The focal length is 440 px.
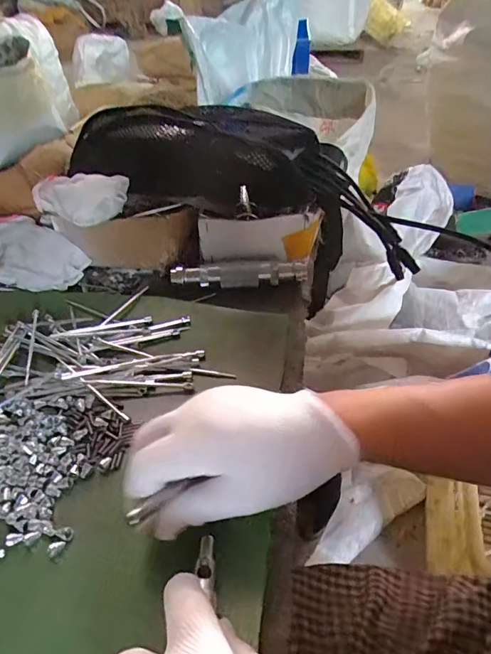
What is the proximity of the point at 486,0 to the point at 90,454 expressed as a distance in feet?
4.567

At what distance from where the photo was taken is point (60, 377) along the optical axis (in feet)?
1.175

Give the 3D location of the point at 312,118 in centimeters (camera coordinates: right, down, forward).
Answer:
(13.2, -41.5, 87.9)

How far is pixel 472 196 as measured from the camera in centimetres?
128.2

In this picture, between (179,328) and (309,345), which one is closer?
(179,328)

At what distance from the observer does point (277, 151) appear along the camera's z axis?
0.430 metres

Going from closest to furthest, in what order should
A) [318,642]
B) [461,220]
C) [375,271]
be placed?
[318,642], [375,271], [461,220]

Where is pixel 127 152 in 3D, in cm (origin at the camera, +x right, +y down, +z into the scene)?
(-14.2, -20.9, 52.8)

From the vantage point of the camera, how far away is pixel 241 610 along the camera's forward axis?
248mm

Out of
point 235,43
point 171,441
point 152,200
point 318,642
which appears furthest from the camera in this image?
point 235,43

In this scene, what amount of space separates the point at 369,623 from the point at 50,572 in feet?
0.814

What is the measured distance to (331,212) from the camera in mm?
488

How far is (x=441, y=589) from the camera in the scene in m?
0.380

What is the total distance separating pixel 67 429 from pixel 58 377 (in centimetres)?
4.9

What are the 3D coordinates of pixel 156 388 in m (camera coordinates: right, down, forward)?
(-0.073, 0.050, 0.362)

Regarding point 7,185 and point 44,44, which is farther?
point 44,44

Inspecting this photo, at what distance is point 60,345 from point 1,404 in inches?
2.77

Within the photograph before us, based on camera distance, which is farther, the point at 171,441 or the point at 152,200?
the point at 152,200

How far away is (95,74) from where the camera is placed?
80.25 inches

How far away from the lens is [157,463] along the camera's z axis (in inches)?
9.68

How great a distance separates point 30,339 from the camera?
398 mm

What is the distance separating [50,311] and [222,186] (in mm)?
242
